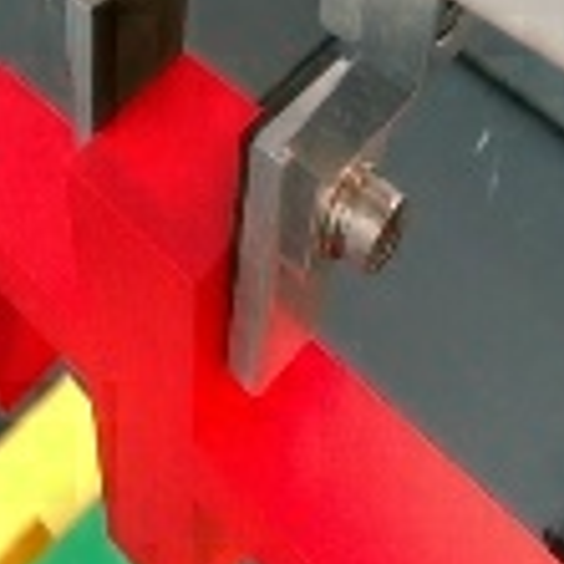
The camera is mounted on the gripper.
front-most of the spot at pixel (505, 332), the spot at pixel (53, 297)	spot at pixel (53, 297)
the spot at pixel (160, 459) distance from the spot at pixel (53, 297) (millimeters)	35
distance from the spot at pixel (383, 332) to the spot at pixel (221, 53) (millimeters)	177
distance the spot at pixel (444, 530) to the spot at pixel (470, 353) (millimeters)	334
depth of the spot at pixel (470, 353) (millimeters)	476
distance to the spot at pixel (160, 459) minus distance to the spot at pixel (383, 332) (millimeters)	-308
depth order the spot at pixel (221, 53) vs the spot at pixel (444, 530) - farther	spot at pixel (221, 53)
